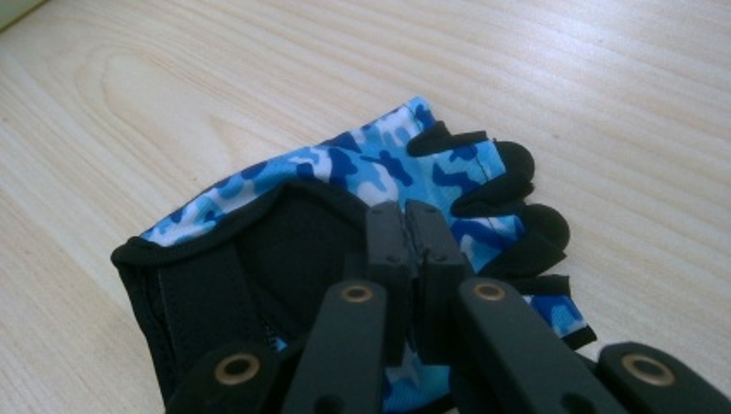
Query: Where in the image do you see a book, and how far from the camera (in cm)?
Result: No book in view
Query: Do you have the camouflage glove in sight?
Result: Yes
